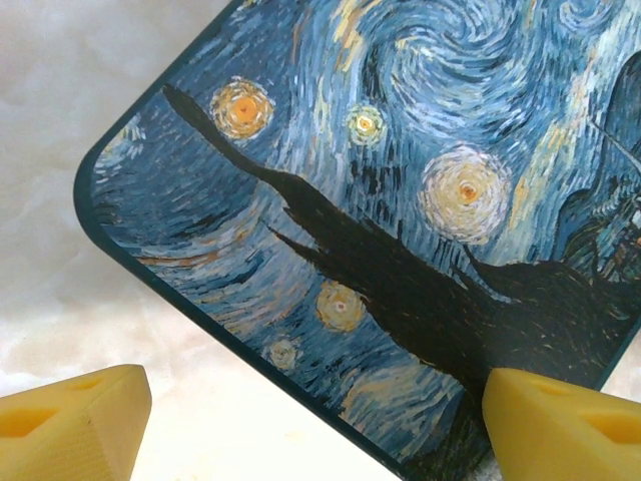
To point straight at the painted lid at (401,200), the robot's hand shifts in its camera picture up.
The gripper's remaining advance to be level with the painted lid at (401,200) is 16 mm.
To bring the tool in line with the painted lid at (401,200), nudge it right.
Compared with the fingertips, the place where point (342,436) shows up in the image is lower.
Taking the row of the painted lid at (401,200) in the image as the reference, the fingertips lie below it.
